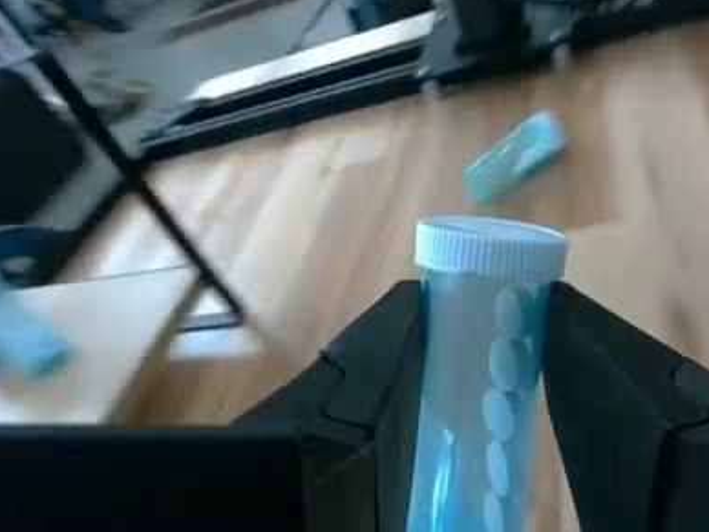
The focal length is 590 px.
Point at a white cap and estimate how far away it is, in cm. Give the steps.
Position in the image: (499, 249)
Edge pixels: (417, 239), (564, 257)
Size in pixels = √((564 − 417)² + (257 − 239)²) = 148 px
Physical size ≈ 2.5 cm
Depth = focal length × physical size ÷ size in pixels = 590 × 2.5 ÷ 148 = 10.0 cm
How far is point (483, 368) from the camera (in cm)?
9.7
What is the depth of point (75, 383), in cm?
28.5
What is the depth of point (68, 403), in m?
0.276
